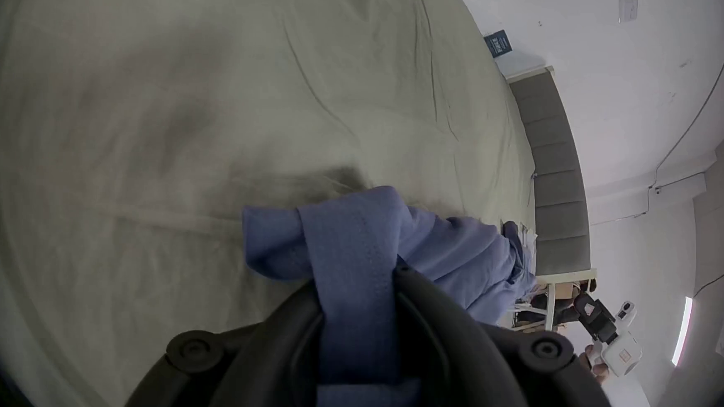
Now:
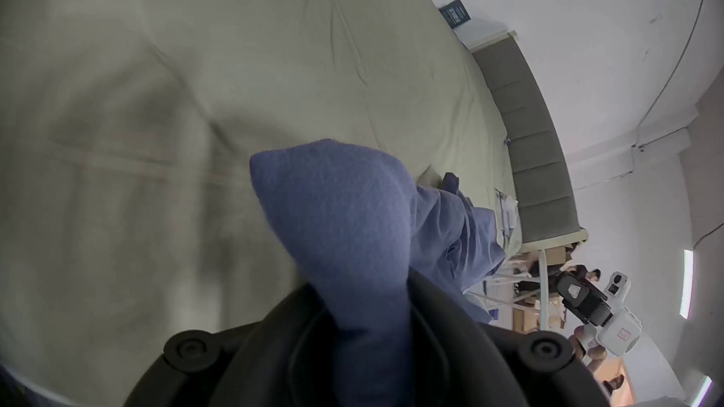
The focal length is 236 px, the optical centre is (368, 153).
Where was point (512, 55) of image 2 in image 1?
[547, 90]
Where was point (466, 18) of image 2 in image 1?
[508, 49]
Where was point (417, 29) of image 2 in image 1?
[476, 67]
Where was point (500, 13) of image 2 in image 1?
[541, 47]
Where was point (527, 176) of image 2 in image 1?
[549, 212]
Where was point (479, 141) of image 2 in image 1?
[513, 178]
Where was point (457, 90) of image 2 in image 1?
[502, 128]
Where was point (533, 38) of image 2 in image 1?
[568, 74]
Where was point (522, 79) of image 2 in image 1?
[555, 116]
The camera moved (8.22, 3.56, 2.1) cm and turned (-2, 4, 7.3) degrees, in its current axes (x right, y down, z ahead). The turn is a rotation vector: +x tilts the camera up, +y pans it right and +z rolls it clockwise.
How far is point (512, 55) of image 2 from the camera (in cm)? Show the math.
Match in image 1: (547, 90)
Lens distortion: too large to triangulate
Depth ≈ 111.1 cm
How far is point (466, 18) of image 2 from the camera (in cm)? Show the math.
Match in image 1: (508, 49)
Lens distortion: too large to triangulate
Depth ≈ 114.7 cm
